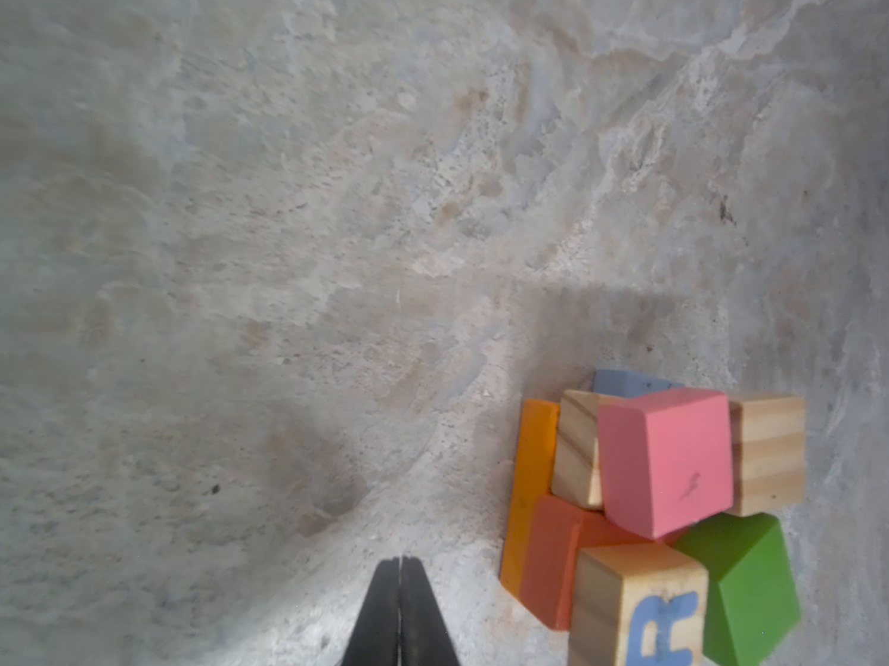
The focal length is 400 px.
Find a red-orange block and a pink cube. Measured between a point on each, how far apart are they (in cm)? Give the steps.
Red-orange block: at (568, 529), depth ≈ 10.8 cm
Pink cube: at (663, 432), depth ≈ 9.7 cm
Difference across the image ≈ 3.2 cm
Depth difference = 10.8 − 9.7 = 1.1 cm
Straight-line distance = √(difference across the image² + depth difference²) = √(3.2² + 1.1²) = 3.4 cm
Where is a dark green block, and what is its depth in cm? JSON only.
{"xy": [739, 546], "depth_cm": 11.0}
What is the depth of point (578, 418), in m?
0.115
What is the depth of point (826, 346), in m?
0.208
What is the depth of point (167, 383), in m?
0.096
